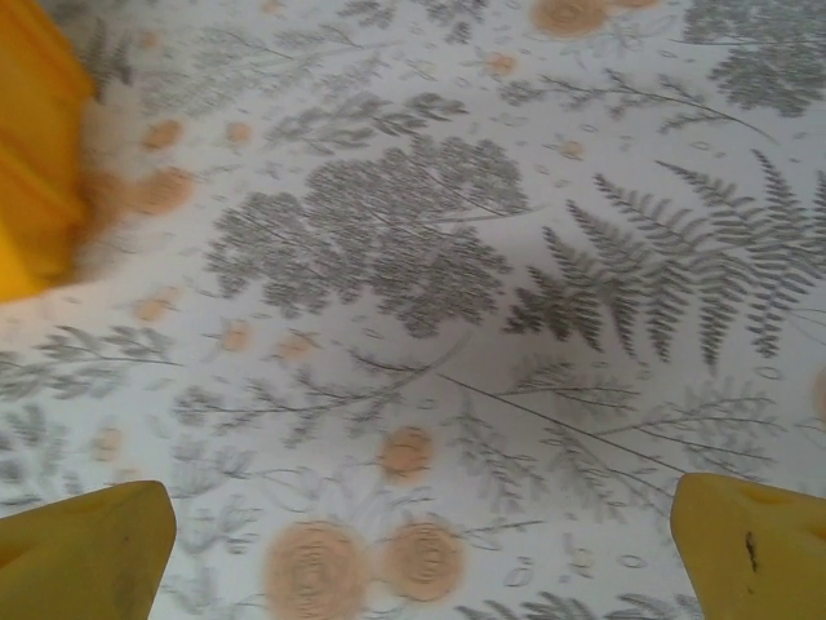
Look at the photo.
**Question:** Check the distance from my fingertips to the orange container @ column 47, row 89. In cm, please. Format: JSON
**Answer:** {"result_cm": 29.2}

